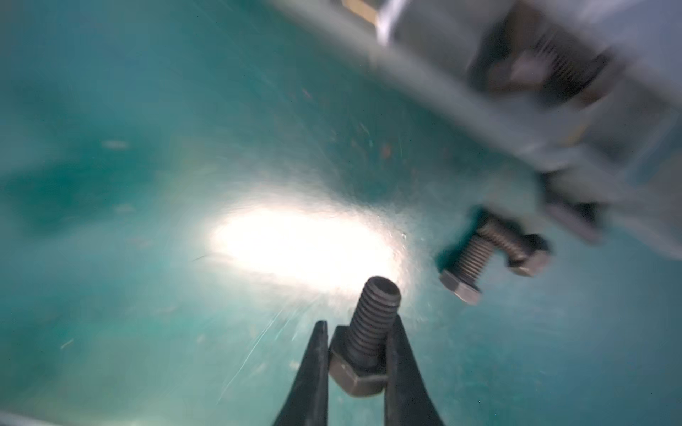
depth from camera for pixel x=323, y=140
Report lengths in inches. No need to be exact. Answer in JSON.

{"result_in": 6}

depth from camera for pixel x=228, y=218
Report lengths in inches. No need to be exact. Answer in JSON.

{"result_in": 6}

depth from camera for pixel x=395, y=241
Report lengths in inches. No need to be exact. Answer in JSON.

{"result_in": 6}

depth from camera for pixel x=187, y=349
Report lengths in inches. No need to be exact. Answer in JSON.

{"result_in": 7}

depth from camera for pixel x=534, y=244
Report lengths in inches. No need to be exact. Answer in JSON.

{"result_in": 5}

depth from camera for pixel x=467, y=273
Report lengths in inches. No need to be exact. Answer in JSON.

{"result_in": 6}

